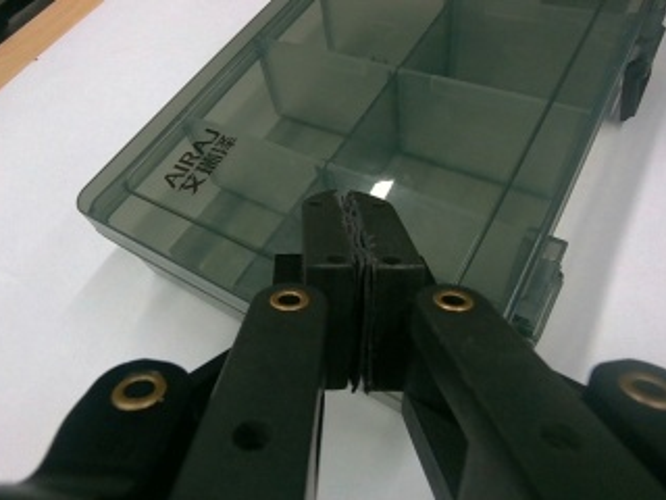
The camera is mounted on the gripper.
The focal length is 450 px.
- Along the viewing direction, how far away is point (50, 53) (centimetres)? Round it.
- 29 centimetres
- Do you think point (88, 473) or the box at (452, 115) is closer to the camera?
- point (88, 473)
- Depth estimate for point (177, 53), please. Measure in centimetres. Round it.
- 26 centimetres
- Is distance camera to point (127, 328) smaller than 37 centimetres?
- yes
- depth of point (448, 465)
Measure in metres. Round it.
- 0.07 metres
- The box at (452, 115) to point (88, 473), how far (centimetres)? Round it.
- 15 centimetres
